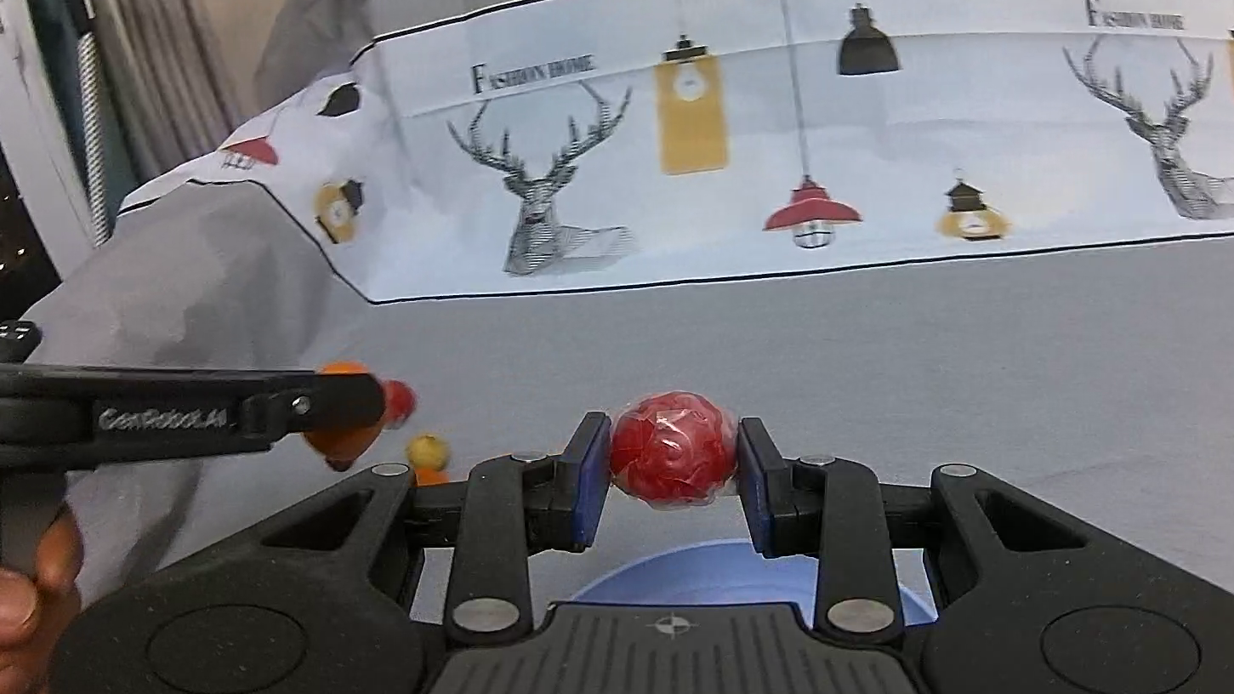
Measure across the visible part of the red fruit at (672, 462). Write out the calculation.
Physical size: about 2.4 cm
Edges: (669, 392), (674, 502)
Apparent size = sqrt((674 - 669)^2 + (502 - 392)^2) = 110 px
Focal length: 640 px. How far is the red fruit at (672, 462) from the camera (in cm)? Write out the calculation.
Depth = focal length * physical size / apparent size = 640 * 2.4 / 110 = 14.0 cm
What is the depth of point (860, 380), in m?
0.382
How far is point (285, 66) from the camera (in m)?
0.720
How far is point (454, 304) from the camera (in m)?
0.539
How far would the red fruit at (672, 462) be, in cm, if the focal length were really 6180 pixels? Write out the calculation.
Depth = focal length * physical size / apparent size = 6180 * 2.4 / 110 = 134.8 cm
